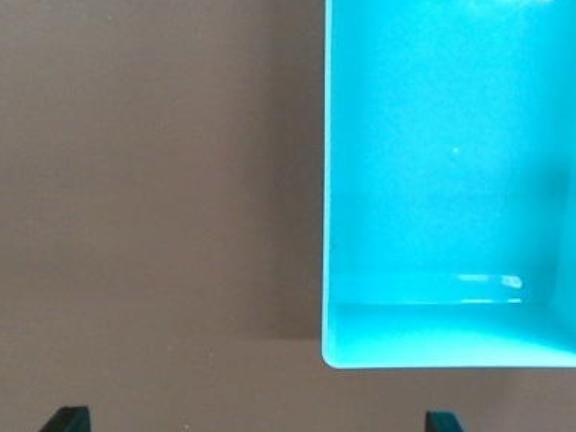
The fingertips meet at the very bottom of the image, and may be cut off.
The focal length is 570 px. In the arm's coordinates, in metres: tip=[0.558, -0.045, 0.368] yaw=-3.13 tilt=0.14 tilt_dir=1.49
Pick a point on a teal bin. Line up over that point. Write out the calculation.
Teal bin: pixel (497, 66)
Going straight down, the gripper lands at: (289, 177)
Gap right in the image ≈ 0.184 m
Gap up in the image ≈ 0.097 m
Image right, in the arm's axes = (cos(yaw), sin(yaw)) = (cos(-3.13), sin(-3.13)) = (-1.000, -0.012)
Image up, in the arm's axes = (-sin(yaw), cos(yaw)) = (0.012, -1.000)
Move = gap right × image right + gap up × image up = 0.184 × (-1.000, -0.012) + 0.097 × (0.012, -1.000) = (-0.183, -0.099) m
Goal = tip + move = (0.558, -0.045) + (-0.183, -0.099) = (0.375, -0.144) m
Length of the move = √((-0.183)² + (-0.099)²) = 0.208 m
Lined up to begin with (within 0.02 m)? 0.208 ≥ 0.02, so no
